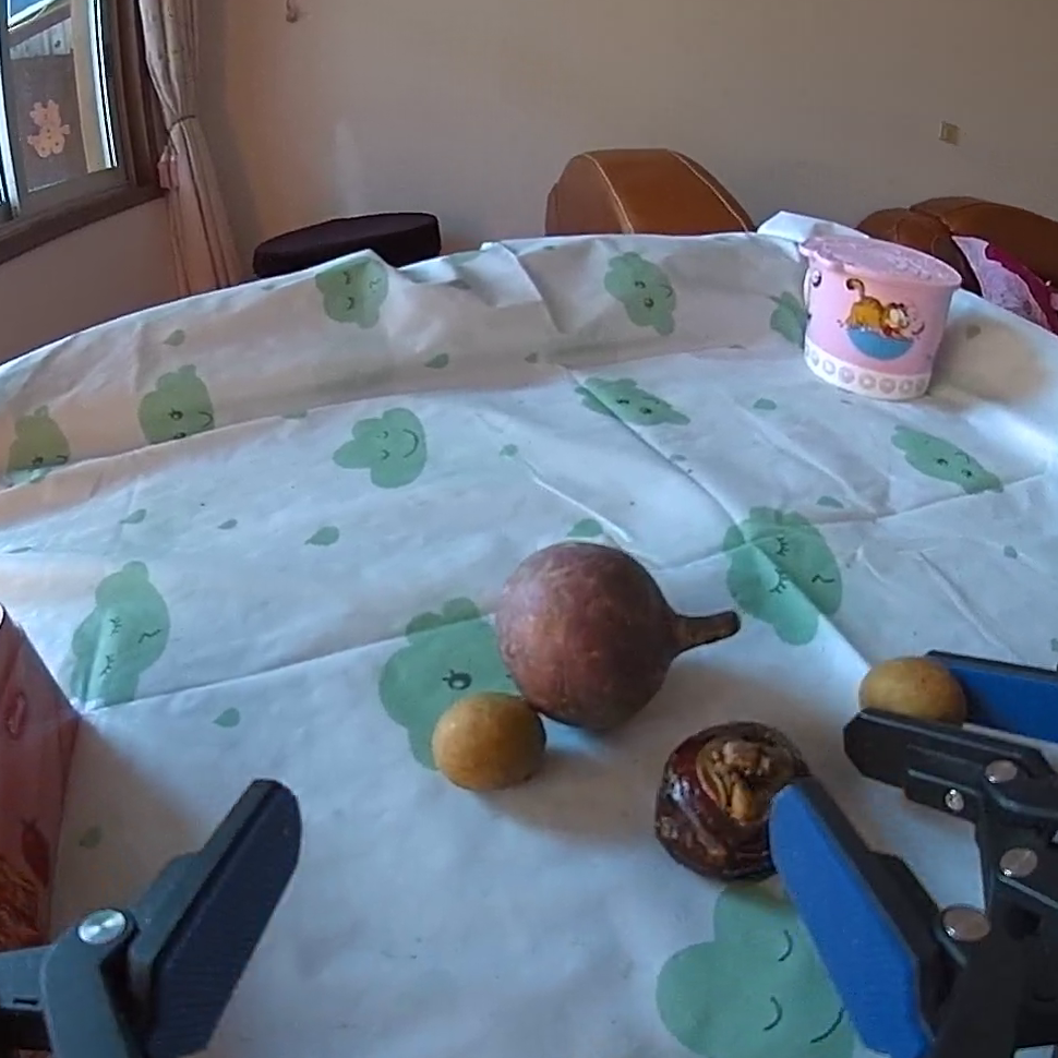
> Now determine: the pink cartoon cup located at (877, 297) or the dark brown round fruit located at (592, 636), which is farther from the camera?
pink cartoon cup
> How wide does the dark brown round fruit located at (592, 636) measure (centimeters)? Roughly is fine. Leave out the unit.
4
